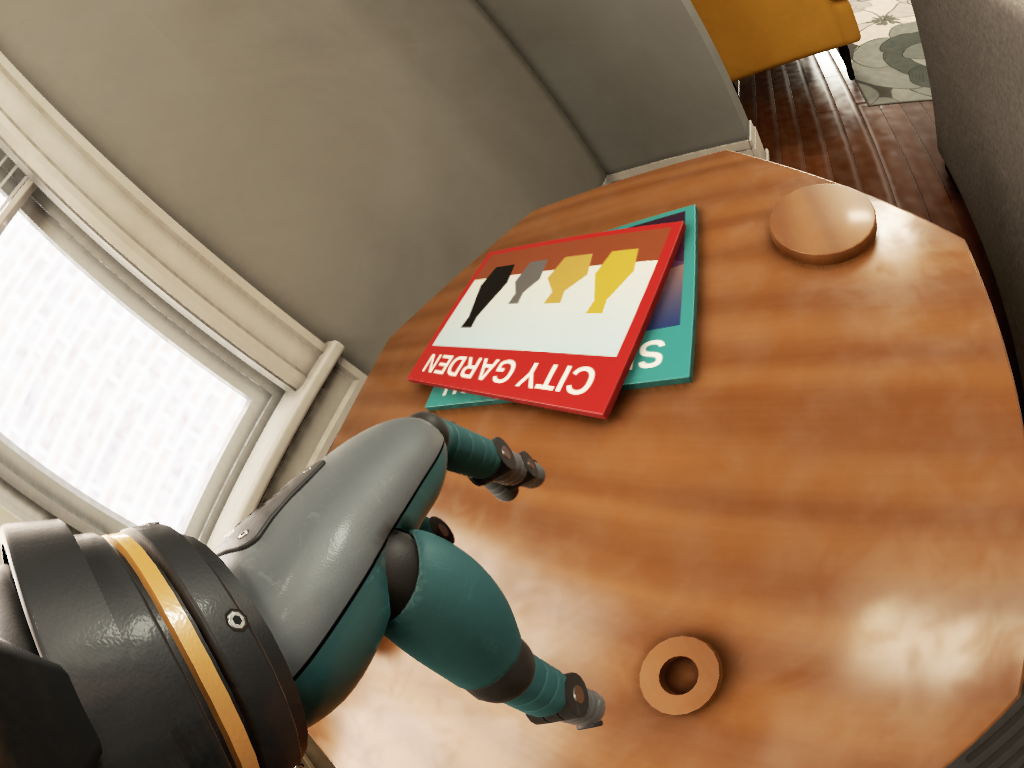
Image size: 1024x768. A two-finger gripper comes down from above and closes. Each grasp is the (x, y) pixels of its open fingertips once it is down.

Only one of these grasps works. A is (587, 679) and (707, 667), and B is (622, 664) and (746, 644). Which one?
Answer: B

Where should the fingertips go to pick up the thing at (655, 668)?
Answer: [[680, 731], [684, 617]]

